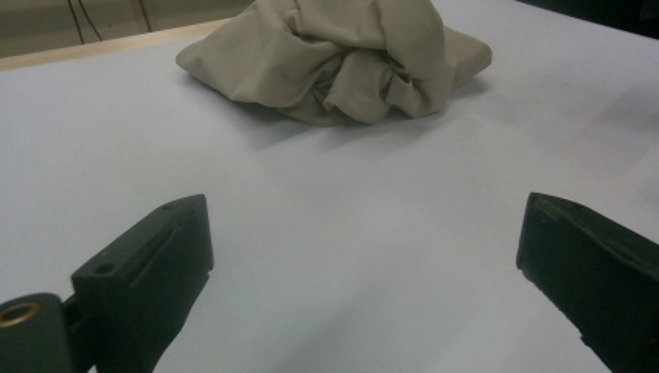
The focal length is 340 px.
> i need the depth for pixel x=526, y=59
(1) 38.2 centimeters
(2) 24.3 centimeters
1
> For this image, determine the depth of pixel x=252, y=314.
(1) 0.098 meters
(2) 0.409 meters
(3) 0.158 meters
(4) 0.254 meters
3
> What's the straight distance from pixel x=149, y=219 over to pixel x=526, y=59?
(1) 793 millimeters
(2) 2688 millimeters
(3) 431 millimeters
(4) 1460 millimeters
3
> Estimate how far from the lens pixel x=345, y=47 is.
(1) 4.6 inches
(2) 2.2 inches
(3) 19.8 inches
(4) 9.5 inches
4
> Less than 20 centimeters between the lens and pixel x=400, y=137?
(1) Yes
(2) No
2
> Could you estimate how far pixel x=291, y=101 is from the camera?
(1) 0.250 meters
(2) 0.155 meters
1
